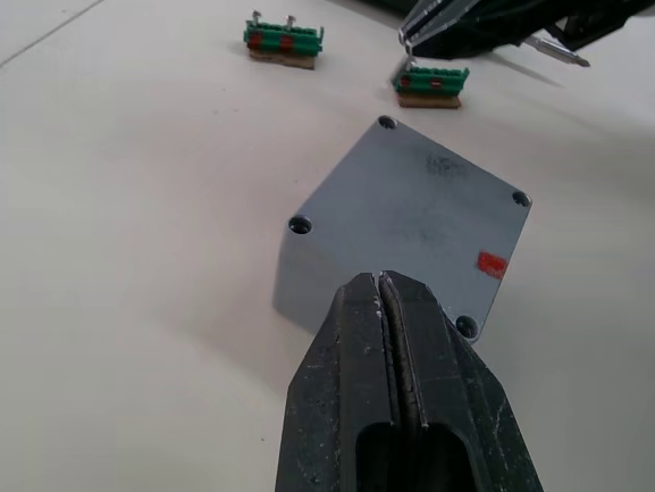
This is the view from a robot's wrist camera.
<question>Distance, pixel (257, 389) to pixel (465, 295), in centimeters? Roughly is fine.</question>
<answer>9 centimeters</answer>
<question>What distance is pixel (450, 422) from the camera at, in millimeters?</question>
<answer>55 millimeters</answer>
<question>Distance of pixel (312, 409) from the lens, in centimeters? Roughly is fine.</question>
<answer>6 centimeters</answer>
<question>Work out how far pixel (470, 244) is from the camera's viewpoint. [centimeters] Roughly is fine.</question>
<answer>16 centimeters</answer>
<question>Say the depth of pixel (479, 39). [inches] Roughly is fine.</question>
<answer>6 inches</answer>
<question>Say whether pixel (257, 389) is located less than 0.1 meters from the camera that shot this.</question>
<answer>no</answer>
